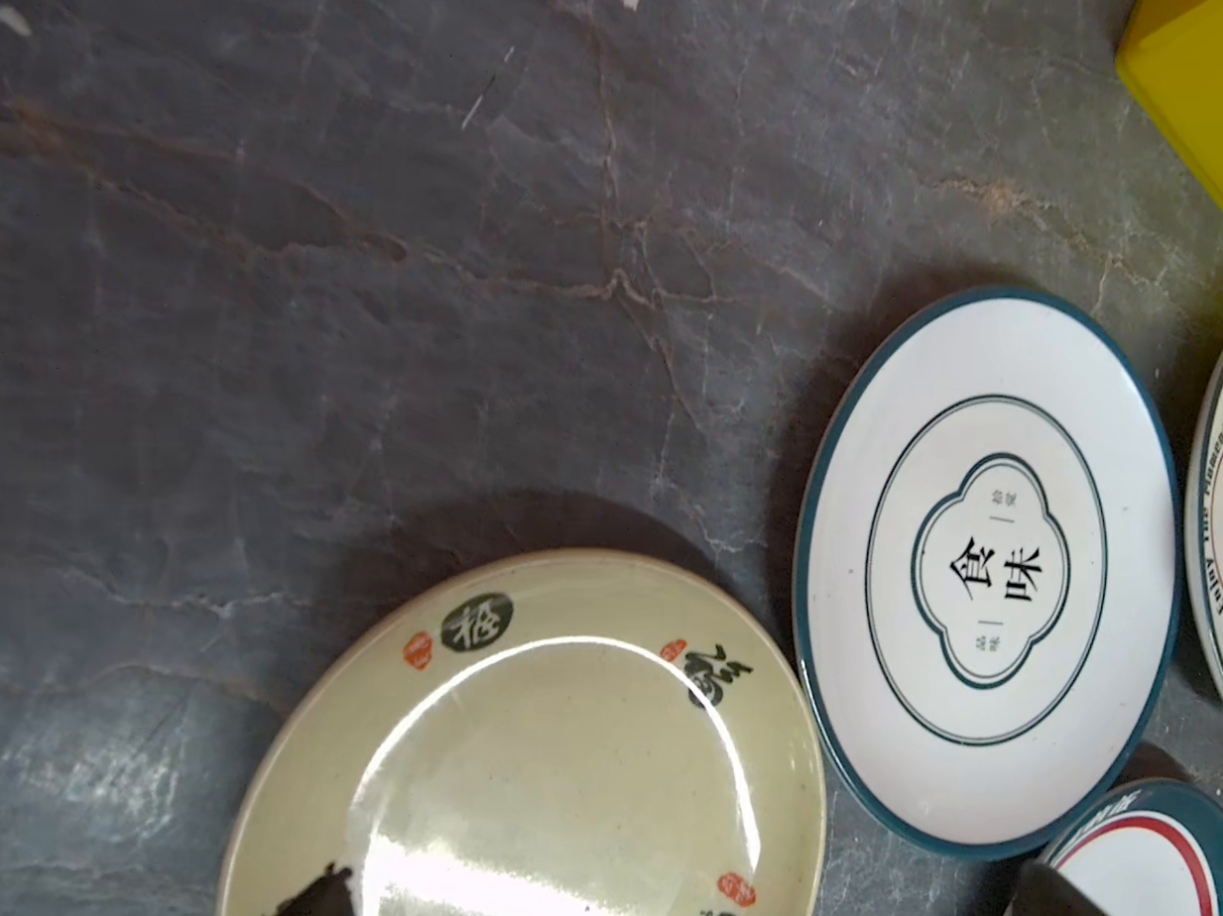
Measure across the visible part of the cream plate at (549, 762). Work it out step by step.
Real span ≈ 15.2 cm
Edges: (233, 833), (823, 841)
Apparent span = √((823 - 233)² + (841 - 833)²) = 590 px
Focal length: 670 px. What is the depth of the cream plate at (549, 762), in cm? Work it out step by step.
Depth = focal length × real span / apparent span = 670 × 15.2 / 590 = 17.3 cm
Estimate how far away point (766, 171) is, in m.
0.205
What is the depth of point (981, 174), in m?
0.241
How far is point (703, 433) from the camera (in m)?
0.200
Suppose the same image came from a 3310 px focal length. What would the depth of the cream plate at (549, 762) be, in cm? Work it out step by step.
Depth = focal length × real span / apparent span = 3310 × 15.2 / 590 = 85.3 cm
